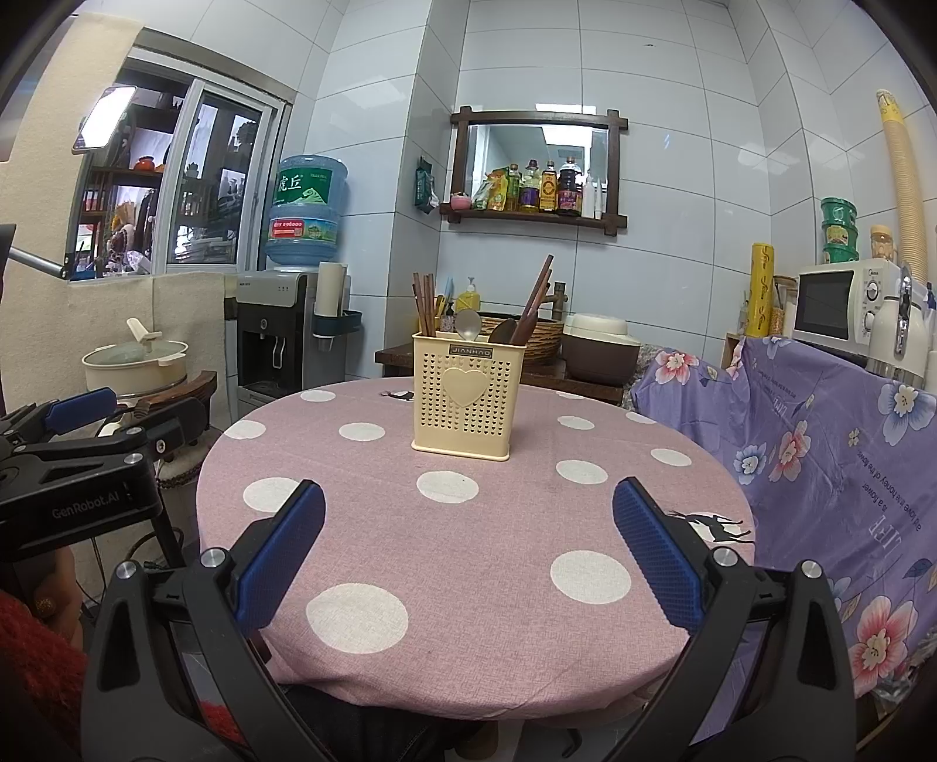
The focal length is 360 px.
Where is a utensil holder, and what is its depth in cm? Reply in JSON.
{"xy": [463, 411], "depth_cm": 46.6}
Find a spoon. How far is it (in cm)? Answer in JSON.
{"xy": [467, 318], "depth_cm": 47.5}
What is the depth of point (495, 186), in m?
1.322
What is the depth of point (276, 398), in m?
1.085
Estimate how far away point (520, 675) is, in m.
0.165
